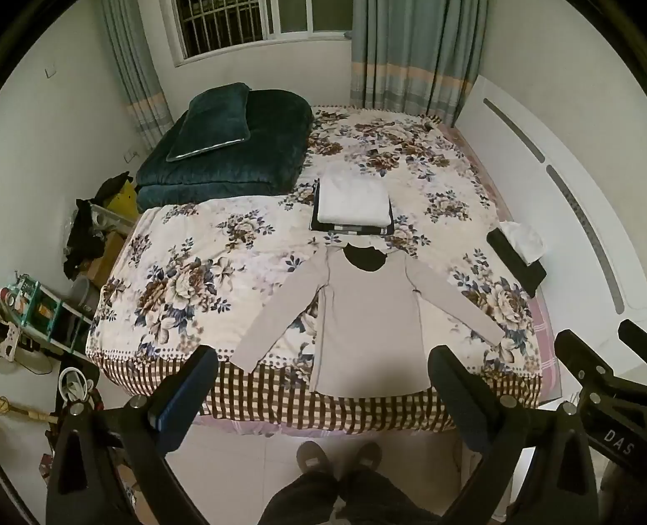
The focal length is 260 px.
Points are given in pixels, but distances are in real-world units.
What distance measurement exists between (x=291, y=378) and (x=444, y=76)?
1.87 m

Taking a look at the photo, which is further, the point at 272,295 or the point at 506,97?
the point at 506,97

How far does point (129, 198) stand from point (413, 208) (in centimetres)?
178.2

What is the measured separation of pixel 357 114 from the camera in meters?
1.35

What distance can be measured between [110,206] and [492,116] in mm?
2470

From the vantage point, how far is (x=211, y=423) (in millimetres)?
568

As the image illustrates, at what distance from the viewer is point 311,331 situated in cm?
68.5

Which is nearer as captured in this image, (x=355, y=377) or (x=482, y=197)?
(x=355, y=377)

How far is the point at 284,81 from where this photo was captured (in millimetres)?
1428

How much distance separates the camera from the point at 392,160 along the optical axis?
1098 millimetres

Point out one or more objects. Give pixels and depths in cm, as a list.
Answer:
- floral bed (195, 256): 82.6 cm

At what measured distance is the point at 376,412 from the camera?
1.826 feet

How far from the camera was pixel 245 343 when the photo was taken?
657 mm

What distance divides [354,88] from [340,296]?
143.3 centimetres

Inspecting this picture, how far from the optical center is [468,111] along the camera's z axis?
1261mm

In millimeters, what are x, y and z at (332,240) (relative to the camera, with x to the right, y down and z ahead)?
(29, -74, 849)

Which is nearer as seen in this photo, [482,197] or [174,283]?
[174,283]

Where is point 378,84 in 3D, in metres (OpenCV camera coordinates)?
(0.362, -1.178, 1.354)
